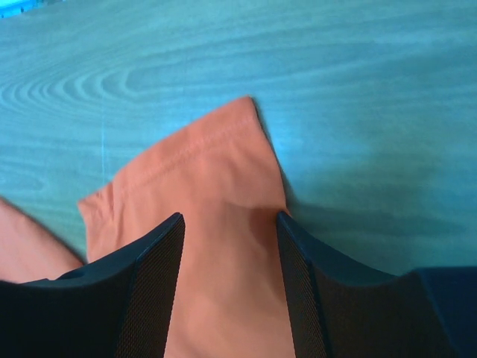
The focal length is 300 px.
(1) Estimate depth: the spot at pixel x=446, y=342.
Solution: about 0.032 m
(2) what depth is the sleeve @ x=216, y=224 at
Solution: about 0.172 m
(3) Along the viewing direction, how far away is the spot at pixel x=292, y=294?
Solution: about 0.109 m
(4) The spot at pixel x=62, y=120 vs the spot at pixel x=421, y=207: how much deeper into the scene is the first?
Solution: about 0.101 m
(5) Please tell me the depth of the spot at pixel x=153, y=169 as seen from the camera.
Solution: about 0.189 m
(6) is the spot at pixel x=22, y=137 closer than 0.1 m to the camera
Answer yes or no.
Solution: no
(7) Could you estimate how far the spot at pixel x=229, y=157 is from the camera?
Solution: about 0.162 m
